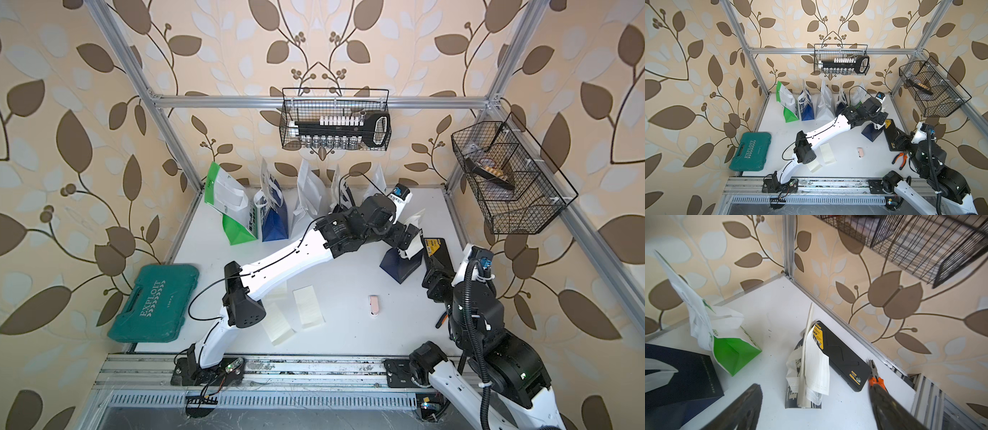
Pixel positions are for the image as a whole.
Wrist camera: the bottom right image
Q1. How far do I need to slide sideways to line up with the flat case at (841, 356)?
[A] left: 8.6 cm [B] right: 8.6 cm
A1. B

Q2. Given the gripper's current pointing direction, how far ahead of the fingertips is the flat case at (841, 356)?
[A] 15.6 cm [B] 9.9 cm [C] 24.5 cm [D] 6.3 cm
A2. C

